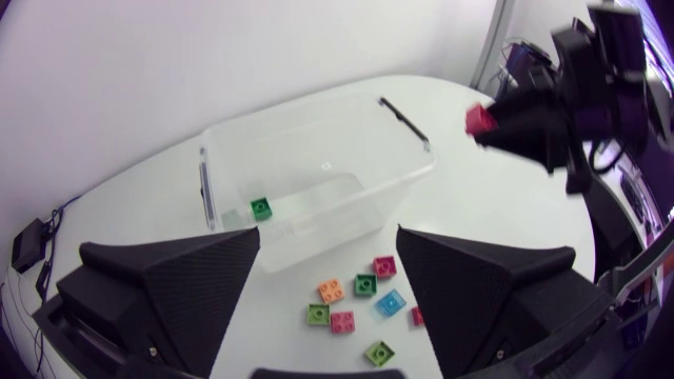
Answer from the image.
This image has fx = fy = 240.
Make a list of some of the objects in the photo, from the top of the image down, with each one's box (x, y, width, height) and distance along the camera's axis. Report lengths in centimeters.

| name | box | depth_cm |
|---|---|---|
| clear plastic bin | [200, 93, 236, 179] | 45.0 |
| lime green toy brick | [251, 198, 22, 23] | 39.9 |
| lime green toy brick | [355, 274, 22, 22] | 33.4 |
| orange toy brick | [318, 279, 26, 24] | 32.0 |
| blue toy brick | [375, 290, 32, 27] | 30.7 |
| lime green toy brick | [308, 304, 22, 21] | 30.0 |
| lime green toy brick | [365, 341, 30, 26] | 25.9 |

